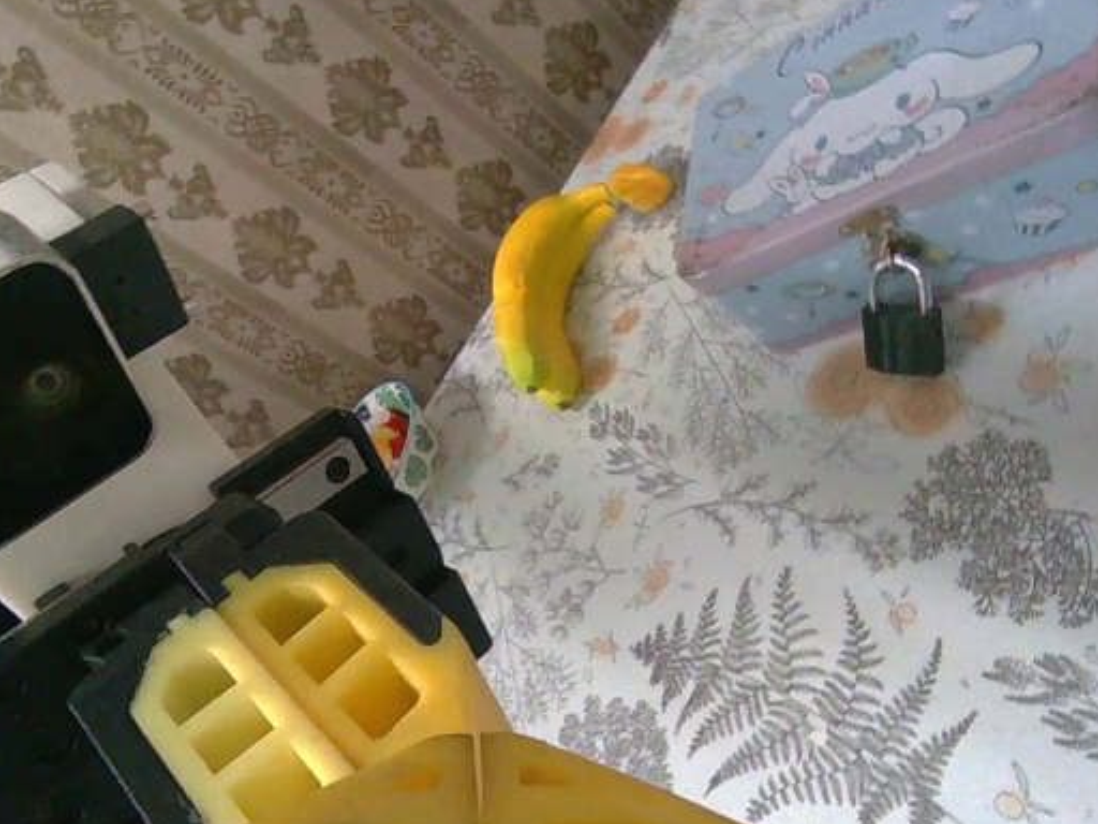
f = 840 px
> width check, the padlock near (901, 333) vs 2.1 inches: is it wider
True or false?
False
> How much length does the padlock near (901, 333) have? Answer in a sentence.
I'd put the padlock near (901, 333) at 1.9 inches.
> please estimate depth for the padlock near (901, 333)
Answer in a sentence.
The depth is 13.6 inches.
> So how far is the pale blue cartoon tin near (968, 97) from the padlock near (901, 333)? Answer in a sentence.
It's about 3.6 inches.
